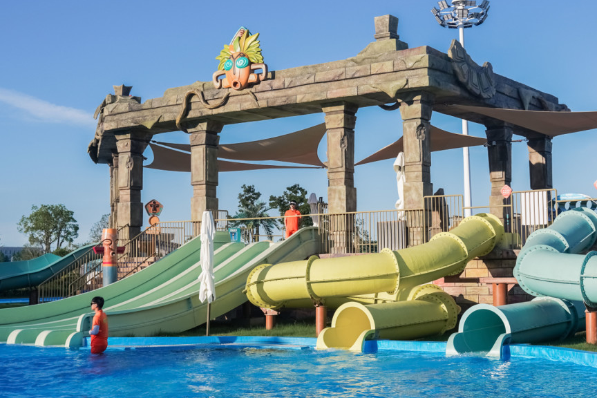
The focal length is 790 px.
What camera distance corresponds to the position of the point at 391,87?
2004cm

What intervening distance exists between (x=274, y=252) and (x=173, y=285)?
2704 mm

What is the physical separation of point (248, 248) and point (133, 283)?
3058 mm

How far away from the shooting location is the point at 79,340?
16158mm

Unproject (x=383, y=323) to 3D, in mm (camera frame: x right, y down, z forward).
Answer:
(1571, 2300, 14716)

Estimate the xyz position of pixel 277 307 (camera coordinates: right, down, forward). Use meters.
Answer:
(-0.47, 2.42, 17.74)

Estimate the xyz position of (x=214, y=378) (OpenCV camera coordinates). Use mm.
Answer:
(-1268, 2716, 11990)

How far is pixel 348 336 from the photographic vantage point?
610 inches

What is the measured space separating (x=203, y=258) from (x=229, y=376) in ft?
16.4

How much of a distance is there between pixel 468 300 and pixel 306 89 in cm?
763

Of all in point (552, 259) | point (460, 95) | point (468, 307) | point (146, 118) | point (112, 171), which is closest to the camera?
point (552, 259)

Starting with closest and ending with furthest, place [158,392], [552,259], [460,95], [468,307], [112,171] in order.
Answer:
[158,392], [552,259], [468,307], [460,95], [112,171]

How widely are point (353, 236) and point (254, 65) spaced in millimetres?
5893

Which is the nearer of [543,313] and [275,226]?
[543,313]

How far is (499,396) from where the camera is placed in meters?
9.95

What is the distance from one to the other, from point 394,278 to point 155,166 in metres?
15.6

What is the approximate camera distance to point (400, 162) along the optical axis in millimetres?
21327

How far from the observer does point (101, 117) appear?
27.0m

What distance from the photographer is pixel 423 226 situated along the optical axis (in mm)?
19660

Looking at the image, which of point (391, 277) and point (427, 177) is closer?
point (391, 277)

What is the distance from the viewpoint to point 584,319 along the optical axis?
15342 millimetres

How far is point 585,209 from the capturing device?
53.8 feet

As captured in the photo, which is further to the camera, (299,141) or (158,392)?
(299,141)
